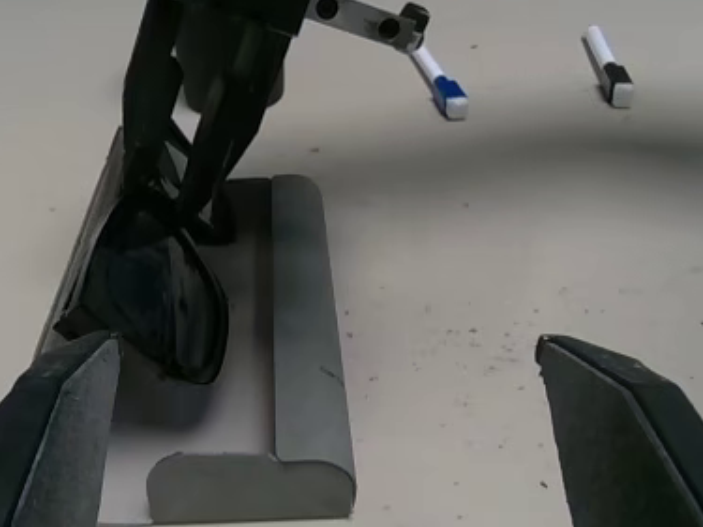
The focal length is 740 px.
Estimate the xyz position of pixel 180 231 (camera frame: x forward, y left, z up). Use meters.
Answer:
(0.229, 0.054, 0.010)

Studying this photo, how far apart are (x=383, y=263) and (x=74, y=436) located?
21.6 cm

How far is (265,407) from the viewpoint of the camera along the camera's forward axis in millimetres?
205

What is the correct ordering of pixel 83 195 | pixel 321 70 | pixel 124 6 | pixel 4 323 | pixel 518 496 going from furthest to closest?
pixel 124 6 > pixel 321 70 > pixel 83 195 > pixel 4 323 > pixel 518 496

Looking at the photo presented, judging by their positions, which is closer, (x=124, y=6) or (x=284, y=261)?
(x=284, y=261)

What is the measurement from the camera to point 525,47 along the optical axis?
485 millimetres

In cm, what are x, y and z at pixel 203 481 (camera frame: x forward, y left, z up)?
(19.4, 4.0, -5.9)

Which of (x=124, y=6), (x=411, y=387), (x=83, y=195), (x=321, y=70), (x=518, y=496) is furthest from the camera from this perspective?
(x=124, y=6)

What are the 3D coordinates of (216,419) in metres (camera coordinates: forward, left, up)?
(0.202, 0.038, -0.044)

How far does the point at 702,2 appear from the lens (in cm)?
53.9

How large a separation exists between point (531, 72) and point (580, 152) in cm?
10.3

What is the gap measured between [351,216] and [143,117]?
125mm

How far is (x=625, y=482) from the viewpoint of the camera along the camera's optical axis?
9.6cm

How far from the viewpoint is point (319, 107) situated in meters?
0.425

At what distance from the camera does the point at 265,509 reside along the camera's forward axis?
0.200m

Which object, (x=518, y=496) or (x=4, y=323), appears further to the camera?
(x=4, y=323)

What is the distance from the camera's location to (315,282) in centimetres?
24.8

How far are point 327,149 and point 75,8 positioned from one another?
353 mm

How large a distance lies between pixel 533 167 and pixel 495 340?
127 mm

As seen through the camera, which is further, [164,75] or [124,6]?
[124,6]

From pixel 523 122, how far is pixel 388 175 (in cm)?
8.9

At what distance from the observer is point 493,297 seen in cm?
28.3

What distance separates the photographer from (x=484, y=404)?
0.783 feet
